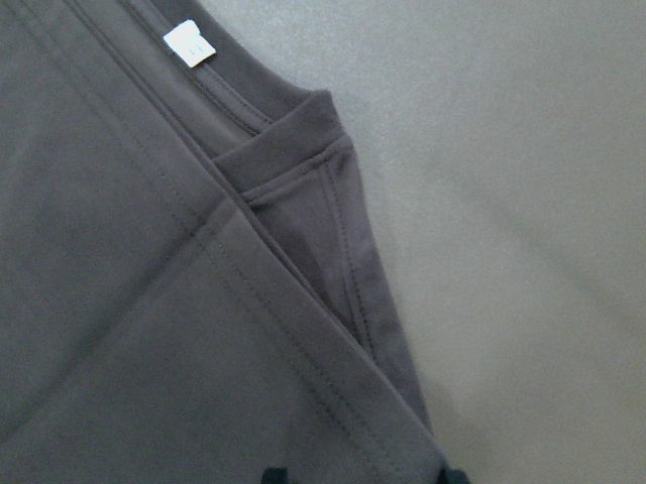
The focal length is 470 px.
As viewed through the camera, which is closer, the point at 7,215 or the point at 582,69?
the point at 582,69

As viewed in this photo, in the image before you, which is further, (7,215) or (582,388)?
(7,215)

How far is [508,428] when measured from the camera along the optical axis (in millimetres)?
148

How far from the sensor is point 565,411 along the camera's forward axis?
0.147 m

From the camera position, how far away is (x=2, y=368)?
0.571 feet

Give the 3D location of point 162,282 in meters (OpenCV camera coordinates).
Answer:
(-0.059, 0.015, 0.170)

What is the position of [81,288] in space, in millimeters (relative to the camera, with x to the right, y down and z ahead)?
(-90, 18, 174)

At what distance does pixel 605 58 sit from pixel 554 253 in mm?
71

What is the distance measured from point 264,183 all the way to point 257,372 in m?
0.067

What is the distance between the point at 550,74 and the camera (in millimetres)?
163

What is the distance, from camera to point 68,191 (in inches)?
7.09

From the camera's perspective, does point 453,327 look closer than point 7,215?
Yes

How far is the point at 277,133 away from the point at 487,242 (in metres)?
0.083

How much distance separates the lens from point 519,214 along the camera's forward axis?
0.157 meters

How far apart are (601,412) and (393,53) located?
140 millimetres

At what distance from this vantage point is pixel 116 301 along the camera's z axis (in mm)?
171

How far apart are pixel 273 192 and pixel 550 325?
10.4 cm

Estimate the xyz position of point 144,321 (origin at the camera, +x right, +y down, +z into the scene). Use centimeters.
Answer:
(-6.5, 2.9, 16.8)

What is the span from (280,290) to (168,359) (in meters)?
0.047

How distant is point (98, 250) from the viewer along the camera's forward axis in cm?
17.5

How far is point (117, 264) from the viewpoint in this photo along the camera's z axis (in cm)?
17.3
